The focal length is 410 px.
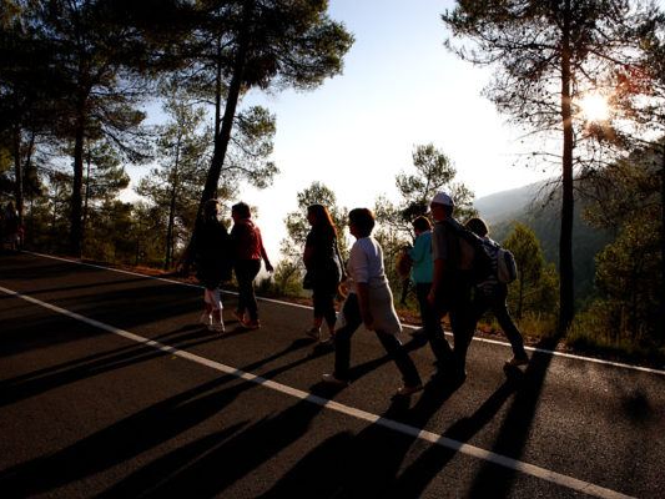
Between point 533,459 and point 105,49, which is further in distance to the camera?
point 105,49

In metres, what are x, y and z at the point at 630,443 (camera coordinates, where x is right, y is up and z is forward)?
(2.56, -1.67, 3.57)

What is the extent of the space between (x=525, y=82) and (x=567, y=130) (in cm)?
176

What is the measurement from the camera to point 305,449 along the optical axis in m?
3.32

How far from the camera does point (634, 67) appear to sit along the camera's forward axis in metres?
10.9

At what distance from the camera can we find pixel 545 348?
6571 mm

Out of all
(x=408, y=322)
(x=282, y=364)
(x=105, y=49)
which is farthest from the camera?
(x=105, y=49)

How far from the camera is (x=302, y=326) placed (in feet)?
24.5

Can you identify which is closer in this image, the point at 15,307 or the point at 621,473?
the point at 621,473

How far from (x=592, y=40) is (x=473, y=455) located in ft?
38.8

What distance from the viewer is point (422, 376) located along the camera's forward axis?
5.14 m

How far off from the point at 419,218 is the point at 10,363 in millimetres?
5775

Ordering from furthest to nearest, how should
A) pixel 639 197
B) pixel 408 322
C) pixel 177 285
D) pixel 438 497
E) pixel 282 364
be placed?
pixel 639 197, pixel 177 285, pixel 408 322, pixel 282 364, pixel 438 497

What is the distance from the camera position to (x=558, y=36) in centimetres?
1136

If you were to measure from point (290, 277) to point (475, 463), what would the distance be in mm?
42751

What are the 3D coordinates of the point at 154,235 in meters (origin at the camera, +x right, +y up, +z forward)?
(-16.16, 1.29, 37.45)

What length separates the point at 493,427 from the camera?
3823 mm

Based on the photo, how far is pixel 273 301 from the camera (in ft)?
32.4

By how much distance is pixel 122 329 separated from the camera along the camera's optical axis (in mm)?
6695

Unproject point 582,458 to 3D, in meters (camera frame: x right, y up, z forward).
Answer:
(2.00, -1.68, 3.34)

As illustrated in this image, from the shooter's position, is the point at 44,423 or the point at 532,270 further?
the point at 532,270

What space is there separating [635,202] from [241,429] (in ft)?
63.9

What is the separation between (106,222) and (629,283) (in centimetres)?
4506
